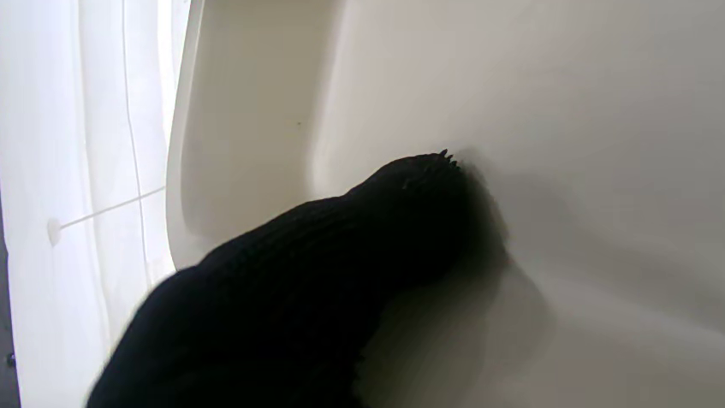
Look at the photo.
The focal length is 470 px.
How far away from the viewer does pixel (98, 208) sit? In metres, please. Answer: Approximately 0.596 metres.
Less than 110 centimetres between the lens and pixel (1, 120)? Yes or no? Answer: Yes.
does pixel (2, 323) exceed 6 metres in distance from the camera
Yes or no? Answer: No.
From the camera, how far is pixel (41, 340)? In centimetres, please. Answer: Approximately 65.2 centimetres.
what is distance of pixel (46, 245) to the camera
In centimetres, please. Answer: Approximately 65.6 centimetres.
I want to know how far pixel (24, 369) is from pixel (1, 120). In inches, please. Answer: Approximately 14.4 inches.
